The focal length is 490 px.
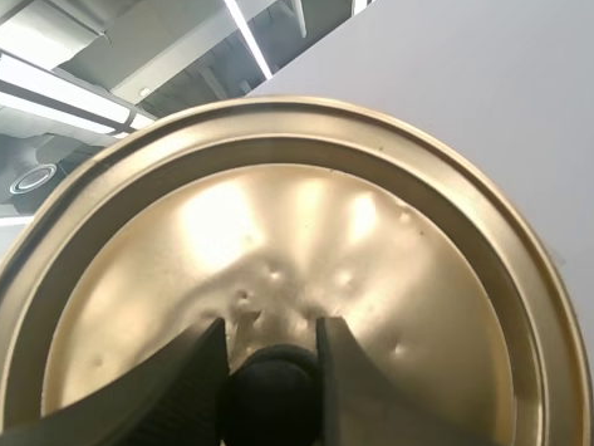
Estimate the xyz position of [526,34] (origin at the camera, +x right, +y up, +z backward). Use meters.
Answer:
(0.217, 0.178, -0.445)

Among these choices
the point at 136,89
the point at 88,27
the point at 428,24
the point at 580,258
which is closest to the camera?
the point at 580,258

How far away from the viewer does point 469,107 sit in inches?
17.41

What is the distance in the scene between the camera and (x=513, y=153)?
0.42 metres

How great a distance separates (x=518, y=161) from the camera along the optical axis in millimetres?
419

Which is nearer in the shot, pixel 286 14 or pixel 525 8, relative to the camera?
pixel 525 8

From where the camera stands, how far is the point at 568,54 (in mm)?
431

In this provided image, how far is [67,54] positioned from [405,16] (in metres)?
2.50

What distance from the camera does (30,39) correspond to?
2.29 m

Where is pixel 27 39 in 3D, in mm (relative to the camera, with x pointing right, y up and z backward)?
(-1235, 842, -2272)

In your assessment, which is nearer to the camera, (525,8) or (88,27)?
(525,8)

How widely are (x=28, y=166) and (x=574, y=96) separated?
3159 millimetres

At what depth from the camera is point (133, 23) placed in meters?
2.63

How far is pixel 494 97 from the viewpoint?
43.9cm

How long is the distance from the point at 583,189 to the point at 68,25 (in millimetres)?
2520

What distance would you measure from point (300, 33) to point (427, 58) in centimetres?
354.7

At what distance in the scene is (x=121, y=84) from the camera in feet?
10.19
